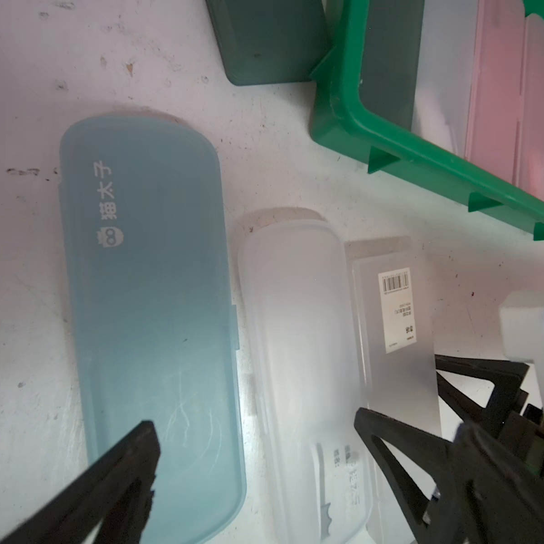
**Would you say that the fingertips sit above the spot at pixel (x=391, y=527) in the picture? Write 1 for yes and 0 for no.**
1.

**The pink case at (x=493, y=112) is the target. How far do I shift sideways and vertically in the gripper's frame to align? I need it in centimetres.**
Shift 18.1 centimetres to the right and 8.0 centimetres up.

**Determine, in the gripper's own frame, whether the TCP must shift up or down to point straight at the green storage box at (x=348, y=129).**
Go up.

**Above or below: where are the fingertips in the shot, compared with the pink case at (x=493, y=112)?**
In the shot, the fingertips are below the pink case at (x=493, y=112).

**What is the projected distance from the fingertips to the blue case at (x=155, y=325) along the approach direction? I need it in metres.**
Around 0.065 metres to go.

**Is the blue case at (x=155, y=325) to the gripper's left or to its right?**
Left, I think.

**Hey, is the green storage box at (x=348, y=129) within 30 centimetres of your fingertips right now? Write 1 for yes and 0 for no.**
1

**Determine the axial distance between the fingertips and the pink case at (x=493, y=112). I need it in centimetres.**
That'd be 25.8 centimetres.

